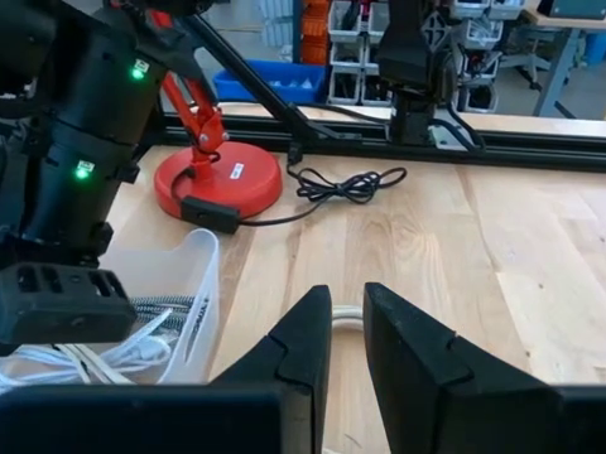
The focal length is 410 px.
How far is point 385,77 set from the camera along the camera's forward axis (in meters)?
0.508

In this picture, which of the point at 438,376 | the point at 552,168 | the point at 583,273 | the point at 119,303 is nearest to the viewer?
the point at 438,376

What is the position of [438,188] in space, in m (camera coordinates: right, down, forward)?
(0.166, -0.047, 0.496)

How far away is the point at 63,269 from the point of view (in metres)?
0.196

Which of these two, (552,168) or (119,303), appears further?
(552,168)

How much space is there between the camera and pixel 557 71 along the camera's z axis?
7.229ft

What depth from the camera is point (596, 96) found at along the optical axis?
3163 mm

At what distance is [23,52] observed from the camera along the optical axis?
0.173 meters

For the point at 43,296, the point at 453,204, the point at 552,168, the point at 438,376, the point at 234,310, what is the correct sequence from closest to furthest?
the point at 438,376
the point at 43,296
the point at 234,310
the point at 453,204
the point at 552,168

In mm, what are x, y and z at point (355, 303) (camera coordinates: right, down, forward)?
(45, 65, 347)

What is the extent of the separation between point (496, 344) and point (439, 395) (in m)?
0.297

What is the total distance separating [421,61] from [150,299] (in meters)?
0.382

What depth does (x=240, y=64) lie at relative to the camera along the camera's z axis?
1.634 ft

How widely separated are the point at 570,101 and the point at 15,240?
12.210 ft

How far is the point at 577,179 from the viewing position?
520mm

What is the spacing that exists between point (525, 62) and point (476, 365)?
4.126 m

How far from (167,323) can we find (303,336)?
262 millimetres

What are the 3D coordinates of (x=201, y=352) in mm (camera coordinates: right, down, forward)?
(-69, 86, 277)

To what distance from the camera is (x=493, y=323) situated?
332mm

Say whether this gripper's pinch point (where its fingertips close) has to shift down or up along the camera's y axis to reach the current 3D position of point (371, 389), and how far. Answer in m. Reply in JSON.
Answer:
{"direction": "down", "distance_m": 0.094}

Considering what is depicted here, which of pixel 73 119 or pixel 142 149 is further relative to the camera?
pixel 142 149

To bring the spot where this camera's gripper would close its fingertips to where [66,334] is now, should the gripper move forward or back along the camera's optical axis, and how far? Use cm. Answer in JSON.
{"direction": "forward", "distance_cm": 7.4}

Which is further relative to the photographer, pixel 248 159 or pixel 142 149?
pixel 142 149

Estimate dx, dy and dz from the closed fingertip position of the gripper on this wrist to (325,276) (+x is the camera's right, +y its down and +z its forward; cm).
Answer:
(0.9, 2.6, 26.3)

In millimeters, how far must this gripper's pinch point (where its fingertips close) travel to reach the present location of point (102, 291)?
146

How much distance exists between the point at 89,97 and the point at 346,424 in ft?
0.800

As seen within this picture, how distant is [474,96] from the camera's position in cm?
211.6
